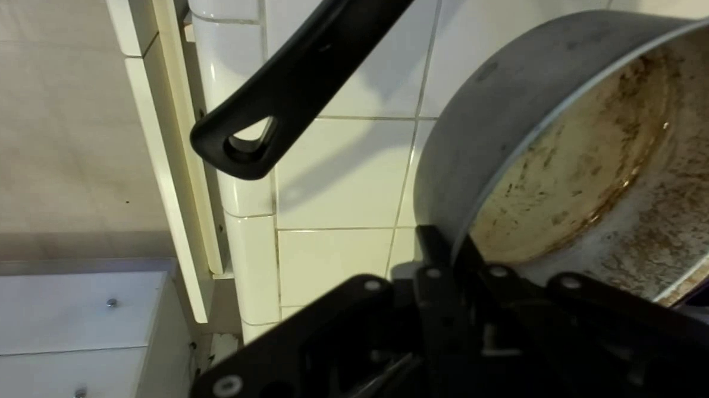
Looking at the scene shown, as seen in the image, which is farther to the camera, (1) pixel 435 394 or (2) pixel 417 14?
(2) pixel 417 14

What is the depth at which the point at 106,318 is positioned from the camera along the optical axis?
4.731 feet

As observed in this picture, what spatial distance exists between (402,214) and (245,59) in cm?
18.7

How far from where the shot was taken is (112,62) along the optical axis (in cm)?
123.1

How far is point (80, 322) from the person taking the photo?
1.421 meters

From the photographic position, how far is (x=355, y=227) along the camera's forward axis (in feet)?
1.282

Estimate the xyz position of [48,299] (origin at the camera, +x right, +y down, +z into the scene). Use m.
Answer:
(-1.009, 0.333, 1.467)

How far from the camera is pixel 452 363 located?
0.270ft

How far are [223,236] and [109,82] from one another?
974mm

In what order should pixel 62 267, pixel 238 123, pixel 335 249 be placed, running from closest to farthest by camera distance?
pixel 238 123 → pixel 335 249 → pixel 62 267

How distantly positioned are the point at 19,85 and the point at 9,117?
0.120 meters

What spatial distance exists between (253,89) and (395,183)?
0.208 meters

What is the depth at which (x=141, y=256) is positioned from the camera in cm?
174.3

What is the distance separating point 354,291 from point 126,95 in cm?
139.9

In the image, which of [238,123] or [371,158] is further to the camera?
[371,158]

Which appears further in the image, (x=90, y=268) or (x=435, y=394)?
(x=90, y=268)

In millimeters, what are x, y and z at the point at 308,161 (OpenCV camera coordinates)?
(-35, -29, 336)

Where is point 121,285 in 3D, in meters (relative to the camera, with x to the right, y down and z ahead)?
(-0.806, 0.300, 1.535)

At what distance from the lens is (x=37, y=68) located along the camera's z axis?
1219 mm

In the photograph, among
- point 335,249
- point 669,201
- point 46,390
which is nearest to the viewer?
point 669,201

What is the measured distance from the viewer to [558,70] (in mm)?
125

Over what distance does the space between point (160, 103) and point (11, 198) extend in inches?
58.34

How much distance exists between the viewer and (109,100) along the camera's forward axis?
1306 millimetres
